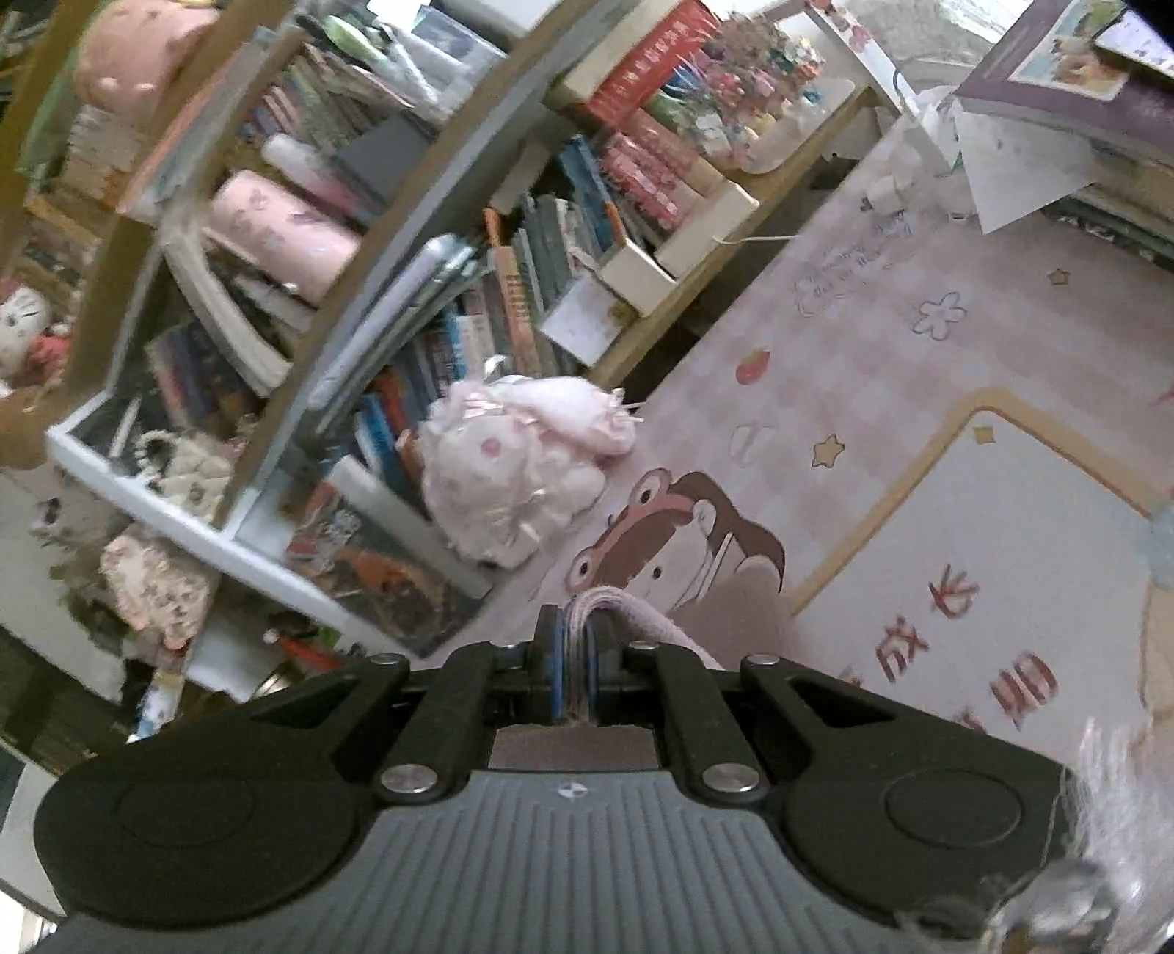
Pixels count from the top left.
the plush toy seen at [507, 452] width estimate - 22.0 cm
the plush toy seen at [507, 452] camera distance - 50.3 cm
